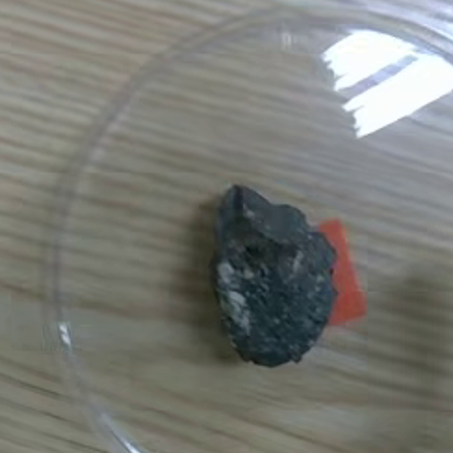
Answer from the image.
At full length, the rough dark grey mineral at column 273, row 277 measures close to 3 centimetres.
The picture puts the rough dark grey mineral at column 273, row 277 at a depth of 12 centimetres.
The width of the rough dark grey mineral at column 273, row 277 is 2 centimetres.
